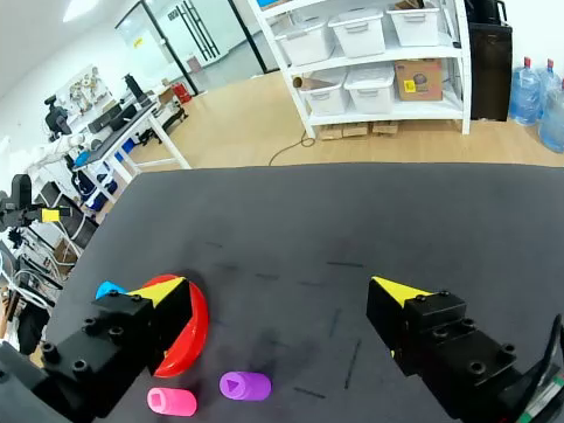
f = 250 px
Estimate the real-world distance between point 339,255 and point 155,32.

Somewhere around 4.59 m.

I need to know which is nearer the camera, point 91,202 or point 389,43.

Looks like point 389,43.

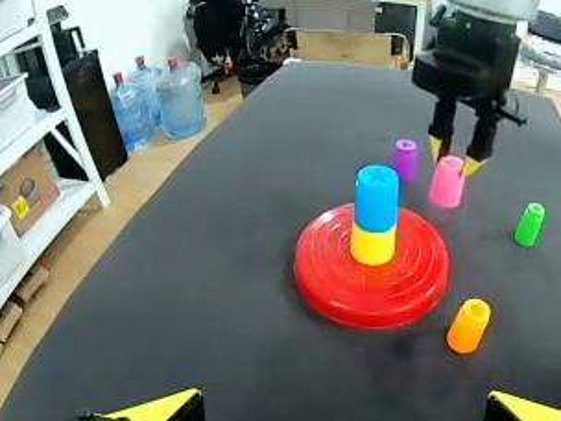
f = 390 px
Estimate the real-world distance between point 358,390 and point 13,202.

Somewhere around 1.66 m.

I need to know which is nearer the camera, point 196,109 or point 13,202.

Looks like point 13,202.

